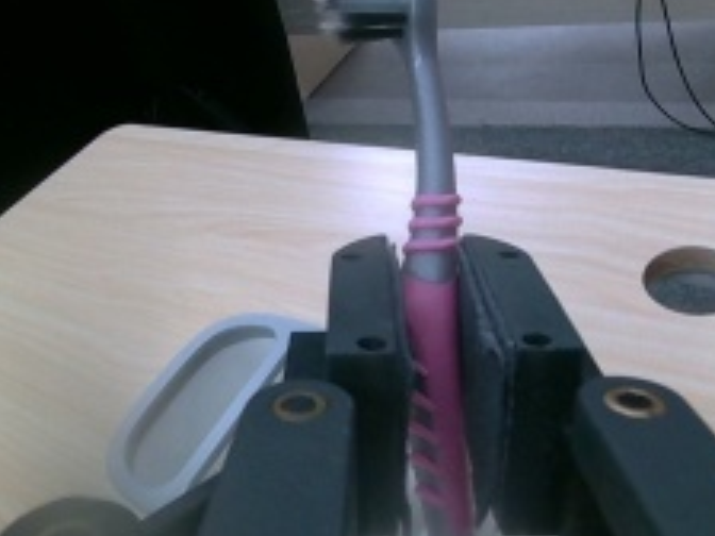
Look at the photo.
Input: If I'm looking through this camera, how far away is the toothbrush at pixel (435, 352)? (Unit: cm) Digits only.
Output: 9.6
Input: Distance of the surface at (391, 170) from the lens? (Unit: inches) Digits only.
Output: 19.8
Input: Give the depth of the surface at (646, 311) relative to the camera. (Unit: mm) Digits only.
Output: 350
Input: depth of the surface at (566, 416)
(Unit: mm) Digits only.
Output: 78
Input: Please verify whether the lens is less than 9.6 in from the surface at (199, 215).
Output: No.
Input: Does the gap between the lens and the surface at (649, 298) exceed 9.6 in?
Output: Yes.
